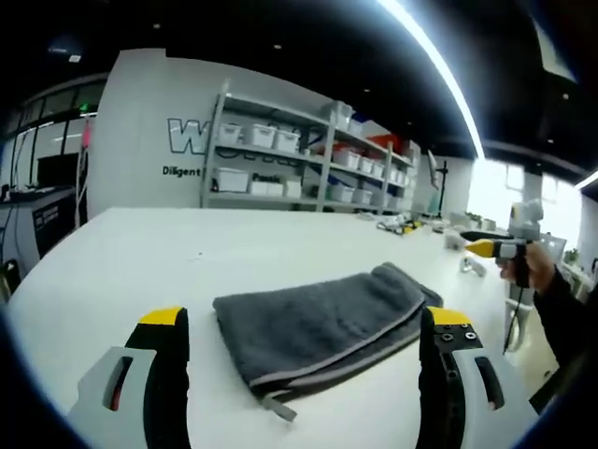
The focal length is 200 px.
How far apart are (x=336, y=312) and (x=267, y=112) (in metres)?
2.59

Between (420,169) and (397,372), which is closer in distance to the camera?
(397,372)

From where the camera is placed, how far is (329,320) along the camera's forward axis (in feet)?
0.78

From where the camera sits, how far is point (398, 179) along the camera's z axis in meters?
3.88

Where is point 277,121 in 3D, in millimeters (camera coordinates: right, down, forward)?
(-354, -1529, 2649)

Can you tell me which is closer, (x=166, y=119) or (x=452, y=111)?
(x=166, y=119)

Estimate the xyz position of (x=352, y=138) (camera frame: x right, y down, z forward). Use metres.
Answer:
(0.840, -1.406, 2.984)

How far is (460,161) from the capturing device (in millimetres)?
4135

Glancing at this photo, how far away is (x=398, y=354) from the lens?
20.1cm

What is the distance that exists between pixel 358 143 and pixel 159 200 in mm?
3277

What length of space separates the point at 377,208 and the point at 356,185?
28.73 inches

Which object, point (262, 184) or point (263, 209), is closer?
point (262, 184)

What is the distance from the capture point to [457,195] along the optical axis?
4264mm

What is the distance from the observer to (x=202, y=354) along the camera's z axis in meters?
0.17

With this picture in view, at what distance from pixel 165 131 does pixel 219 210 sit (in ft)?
6.38

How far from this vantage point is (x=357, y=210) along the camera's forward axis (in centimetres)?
410.7

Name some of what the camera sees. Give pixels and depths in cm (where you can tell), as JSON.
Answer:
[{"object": "white desk", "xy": [121, 262]}, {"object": "folded grey towel", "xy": [322, 323], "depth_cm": 23.0}]

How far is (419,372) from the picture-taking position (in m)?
0.16
